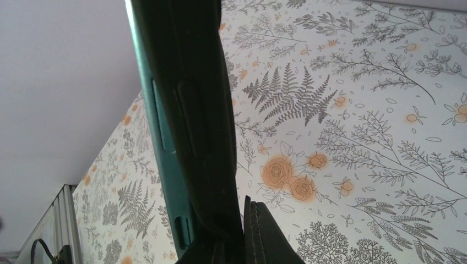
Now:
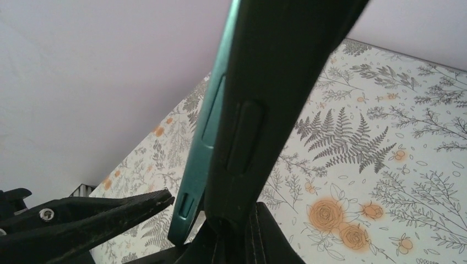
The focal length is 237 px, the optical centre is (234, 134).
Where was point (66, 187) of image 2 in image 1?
[50, 190]
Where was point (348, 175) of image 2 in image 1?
[295, 130]
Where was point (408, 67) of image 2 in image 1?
[346, 10]
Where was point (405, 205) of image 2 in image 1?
[345, 150]
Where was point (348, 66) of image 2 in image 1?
[291, 19]
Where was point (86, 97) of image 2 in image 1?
[44, 97]
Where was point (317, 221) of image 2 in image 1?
[269, 180]
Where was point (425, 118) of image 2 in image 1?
[362, 59]
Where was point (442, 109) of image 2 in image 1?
[377, 47]
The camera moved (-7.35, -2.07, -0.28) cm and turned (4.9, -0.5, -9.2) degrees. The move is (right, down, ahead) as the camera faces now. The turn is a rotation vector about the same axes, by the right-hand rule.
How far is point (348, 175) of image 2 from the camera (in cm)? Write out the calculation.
Same point in image 1: (295, 130)
Lens distortion: small
Without the rotation = (295, 130) rotated by (-4.9, 0.5, 9.2) degrees = (296, 160)
Parallax in x = 296 - 348 = -52 px
Pixels from centre = 296 - 234 = 62 px
Depth = (focal length * move right - pixels from centre * move ahead) / parallax = (237 * (-7.35) - 62 * (-0.28)) / (-52) = (-1741.95 - (-17.36)) / (-52) = -1724.59 / (-52) = 33.2 cm
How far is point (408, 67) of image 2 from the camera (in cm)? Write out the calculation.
Same point in image 1: (346, 10)
Lens distortion: small
Without the rotation = (346, 10) rotated by (-4.9, 0.5, 9.2) degrees = (361, 53)
Parallax in x = 361 - 408 = -47 px
Pixels from centre = 361 - 234 = 127 px
Depth = (focal length * move right - pixels from centre * move ahead) / parallax = (237 * (-7.35) - 127 * (-0.28)) / (-47) = (-1741.95 - (-35.56)) / (-47) = -1706.39 / (-47) = 36.3 cm
